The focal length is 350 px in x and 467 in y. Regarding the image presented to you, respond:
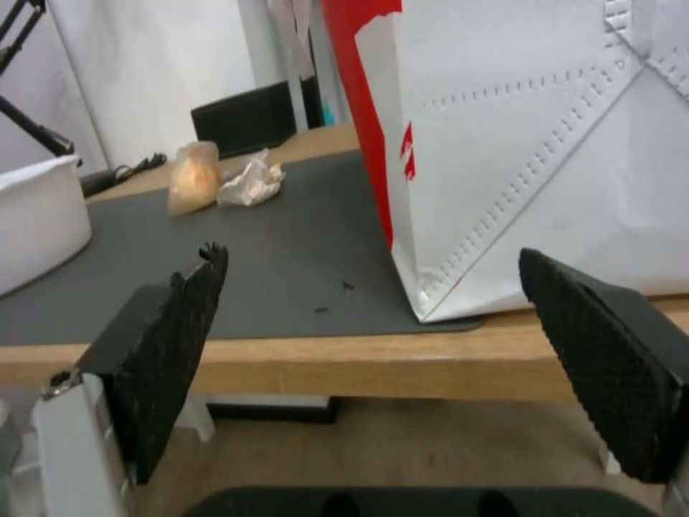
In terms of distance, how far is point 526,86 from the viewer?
16.4 cm

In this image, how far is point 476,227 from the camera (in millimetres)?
189

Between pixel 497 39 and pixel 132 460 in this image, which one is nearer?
pixel 132 460

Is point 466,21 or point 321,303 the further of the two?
point 321,303

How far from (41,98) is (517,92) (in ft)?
4.18

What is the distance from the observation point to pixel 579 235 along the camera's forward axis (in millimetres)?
173

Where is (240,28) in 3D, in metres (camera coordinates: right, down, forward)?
(-0.253, -0.423, 0.843)

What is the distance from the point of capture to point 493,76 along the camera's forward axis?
0.17 m

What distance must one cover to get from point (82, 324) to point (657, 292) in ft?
1.37

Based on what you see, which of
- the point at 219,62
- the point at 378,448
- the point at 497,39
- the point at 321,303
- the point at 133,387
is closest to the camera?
the point at 133,387

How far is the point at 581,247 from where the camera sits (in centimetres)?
17.4

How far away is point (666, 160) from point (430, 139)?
4.10 inches

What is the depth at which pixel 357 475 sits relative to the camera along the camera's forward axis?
1042 mm

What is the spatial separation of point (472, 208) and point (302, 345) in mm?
124

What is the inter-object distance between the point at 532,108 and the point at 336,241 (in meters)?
0.20

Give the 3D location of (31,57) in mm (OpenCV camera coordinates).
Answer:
(-855, -416, 948)

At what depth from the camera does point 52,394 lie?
6.4 cm

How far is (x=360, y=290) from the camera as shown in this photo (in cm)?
26.1

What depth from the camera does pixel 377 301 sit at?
24.7cm

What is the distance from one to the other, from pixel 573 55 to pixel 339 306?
172 millimetres

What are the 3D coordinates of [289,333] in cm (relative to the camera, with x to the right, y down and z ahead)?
(-3.8, 3.8, 24.3)

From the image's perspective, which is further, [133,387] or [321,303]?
[321,303]

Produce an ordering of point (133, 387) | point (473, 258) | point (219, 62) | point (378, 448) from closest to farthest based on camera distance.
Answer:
point (133, 387)
point (473, 258)
point (219, 62)
point (378, 448)
